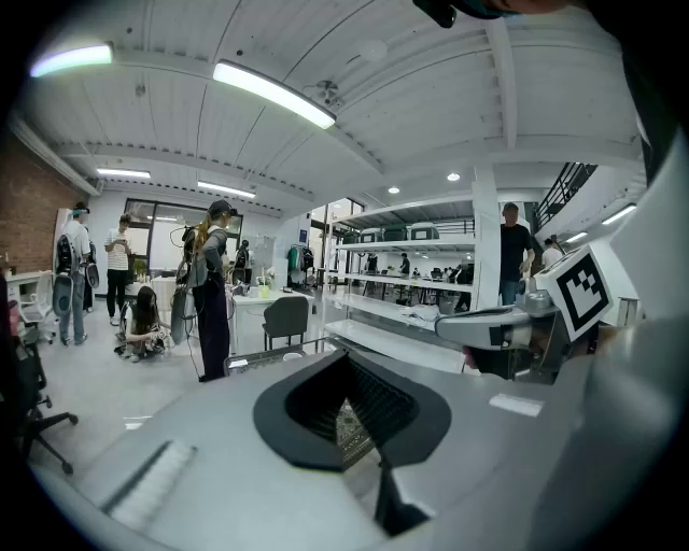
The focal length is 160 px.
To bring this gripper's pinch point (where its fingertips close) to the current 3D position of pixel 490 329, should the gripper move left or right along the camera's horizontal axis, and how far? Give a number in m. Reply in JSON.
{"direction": "right", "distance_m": 0.132}

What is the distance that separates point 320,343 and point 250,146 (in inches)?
115.48

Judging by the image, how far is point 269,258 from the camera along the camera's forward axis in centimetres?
462.9

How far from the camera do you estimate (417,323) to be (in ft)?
4.98

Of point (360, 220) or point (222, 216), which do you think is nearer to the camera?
point (222, 216)

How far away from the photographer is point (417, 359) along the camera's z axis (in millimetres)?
1623

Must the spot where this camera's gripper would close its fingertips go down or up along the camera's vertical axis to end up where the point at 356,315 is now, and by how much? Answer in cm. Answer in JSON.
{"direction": "down", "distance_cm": 73.4}

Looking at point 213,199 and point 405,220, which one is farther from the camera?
point 213,199

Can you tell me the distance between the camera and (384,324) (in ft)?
8.40

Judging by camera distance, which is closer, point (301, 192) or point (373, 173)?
point (373, 173)

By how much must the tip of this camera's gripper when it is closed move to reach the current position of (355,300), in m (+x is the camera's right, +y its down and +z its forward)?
(0.169, 0.367, 2.300)

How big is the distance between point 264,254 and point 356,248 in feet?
11.23

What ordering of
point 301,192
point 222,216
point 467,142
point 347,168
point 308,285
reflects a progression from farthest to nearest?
point 308,285, point 301,192, point 347,168, point 467,142, point 222,216

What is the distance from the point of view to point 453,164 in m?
1.77

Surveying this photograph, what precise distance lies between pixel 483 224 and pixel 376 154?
6.029 ft

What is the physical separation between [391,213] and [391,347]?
170.4cm

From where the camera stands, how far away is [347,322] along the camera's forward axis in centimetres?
275.6

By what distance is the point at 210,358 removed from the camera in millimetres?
976

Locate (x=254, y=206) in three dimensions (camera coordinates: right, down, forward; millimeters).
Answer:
(-2711, -2033, 4362)

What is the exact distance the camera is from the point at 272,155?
223.7 cm

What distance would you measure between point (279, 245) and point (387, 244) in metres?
4.24

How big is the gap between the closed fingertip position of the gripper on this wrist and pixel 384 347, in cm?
207.1

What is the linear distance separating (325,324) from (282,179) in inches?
119.70

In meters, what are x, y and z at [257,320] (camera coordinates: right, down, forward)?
(-1.669, 0.918, 2.866)

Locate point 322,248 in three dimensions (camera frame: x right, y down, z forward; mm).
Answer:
(-870, -1005, 6449)

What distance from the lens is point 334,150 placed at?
7.041 feet

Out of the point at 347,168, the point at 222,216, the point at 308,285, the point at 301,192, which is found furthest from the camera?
the point at 308,285
